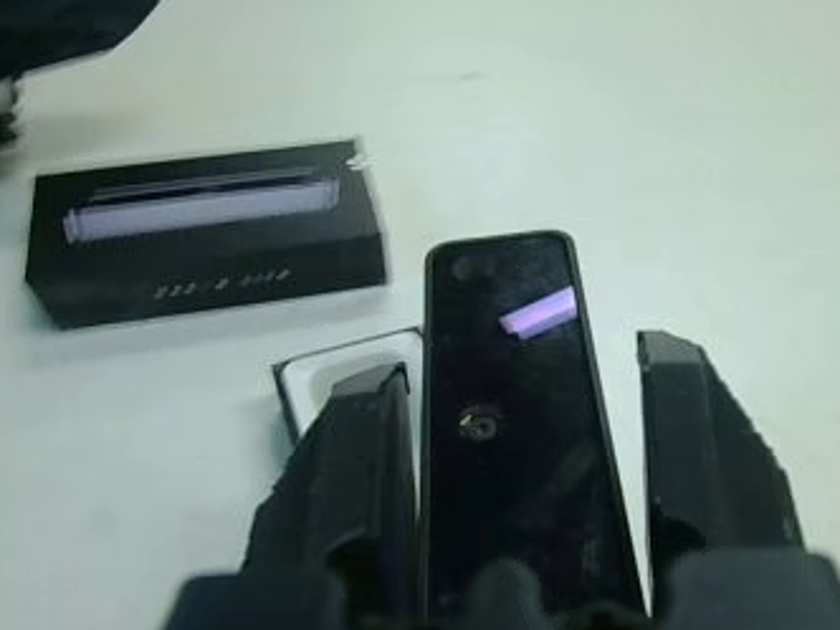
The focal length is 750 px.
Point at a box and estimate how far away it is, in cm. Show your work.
Pixel: (135, 241)
Opposite edges: (28, 254), (372, 213)
Apparent span = √((372 − 28)² + (254 − 213)²) = 346 px
Actual span ≈ 10.3 cm
Distance from the camera = focal length × actual span / apparent span = 750 × 10.3 / 346 = 22.3 cm
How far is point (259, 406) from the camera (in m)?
0.231
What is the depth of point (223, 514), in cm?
20.9
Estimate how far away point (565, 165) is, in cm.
31.1
